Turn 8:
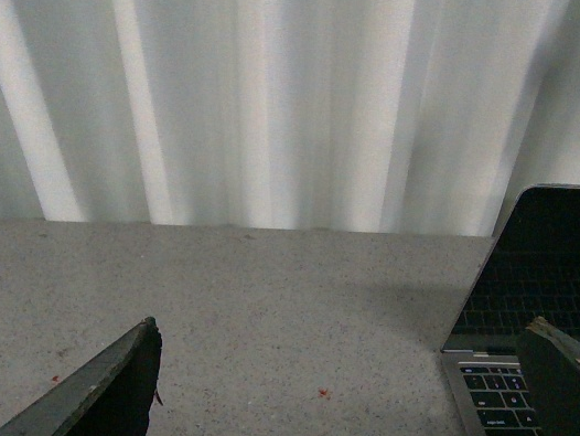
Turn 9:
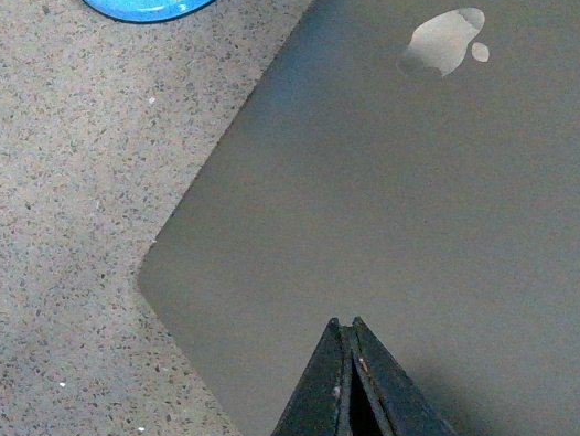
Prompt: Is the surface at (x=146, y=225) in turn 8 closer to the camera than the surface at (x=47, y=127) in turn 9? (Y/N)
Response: N

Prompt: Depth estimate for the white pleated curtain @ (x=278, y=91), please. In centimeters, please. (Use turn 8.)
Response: 54.5 cm

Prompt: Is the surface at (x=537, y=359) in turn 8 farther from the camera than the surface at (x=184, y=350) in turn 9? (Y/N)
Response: N

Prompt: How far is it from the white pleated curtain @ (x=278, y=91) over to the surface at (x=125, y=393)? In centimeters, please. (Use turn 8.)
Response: 50.1 cm

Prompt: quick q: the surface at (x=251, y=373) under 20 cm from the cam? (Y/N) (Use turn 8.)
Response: N

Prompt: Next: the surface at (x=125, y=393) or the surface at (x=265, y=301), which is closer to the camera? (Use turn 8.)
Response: The surface at (x=125, y=393)

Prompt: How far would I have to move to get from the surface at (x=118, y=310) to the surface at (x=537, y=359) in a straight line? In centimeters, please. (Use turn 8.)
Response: 45.9 cm

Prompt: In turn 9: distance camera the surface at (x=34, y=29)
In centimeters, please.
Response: 28.7 cm

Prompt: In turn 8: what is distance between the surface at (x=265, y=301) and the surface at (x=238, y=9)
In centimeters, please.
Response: 33.2 cm

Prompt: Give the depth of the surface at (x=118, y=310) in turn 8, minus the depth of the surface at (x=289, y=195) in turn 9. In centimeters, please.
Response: 25.5 cm

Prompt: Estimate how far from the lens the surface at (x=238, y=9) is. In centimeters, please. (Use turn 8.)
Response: 51.0 cm

